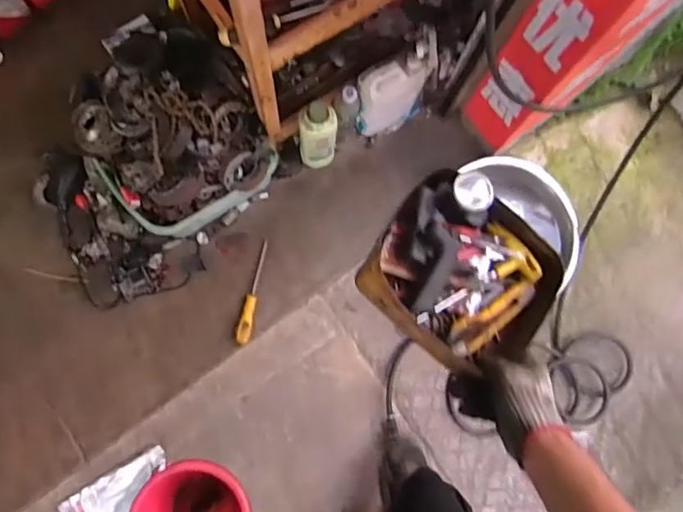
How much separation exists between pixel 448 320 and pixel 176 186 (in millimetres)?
717

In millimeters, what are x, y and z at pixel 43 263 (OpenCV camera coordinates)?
(-757, 18, 1291)

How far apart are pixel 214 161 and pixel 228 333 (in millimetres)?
416

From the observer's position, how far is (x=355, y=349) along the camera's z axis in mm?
1326

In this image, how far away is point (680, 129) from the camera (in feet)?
5.609

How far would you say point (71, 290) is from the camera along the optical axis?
4.126 ft

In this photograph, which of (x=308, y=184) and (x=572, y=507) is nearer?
(x=572, y=507)

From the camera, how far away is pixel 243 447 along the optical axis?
1256 mm

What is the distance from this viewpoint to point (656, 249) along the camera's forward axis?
1.578 metres

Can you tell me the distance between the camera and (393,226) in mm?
657

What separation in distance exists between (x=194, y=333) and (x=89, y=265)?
0.310m

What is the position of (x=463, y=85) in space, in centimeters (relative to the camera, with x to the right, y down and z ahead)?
(29.4, -42.1, 130.0)

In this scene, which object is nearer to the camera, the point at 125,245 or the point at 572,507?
the point at 572,507

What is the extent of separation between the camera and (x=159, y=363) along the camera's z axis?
125.1 cm

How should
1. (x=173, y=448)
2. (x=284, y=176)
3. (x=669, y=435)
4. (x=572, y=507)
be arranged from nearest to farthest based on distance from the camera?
(x=572, y=507) → (x=173, y=448) → (x=284, y=176) → (x=669, y=435)

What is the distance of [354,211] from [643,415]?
989 millimetres

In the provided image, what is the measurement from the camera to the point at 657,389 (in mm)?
1564

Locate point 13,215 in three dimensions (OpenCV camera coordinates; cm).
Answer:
(-85.1, -10.5, 130.9)

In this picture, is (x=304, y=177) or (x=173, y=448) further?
(x=304, y=177)

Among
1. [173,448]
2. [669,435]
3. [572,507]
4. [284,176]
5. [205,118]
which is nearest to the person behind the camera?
[572,507]

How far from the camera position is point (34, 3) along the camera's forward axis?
4.584 feet

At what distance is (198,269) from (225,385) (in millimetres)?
290

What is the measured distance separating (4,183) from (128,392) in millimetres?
636
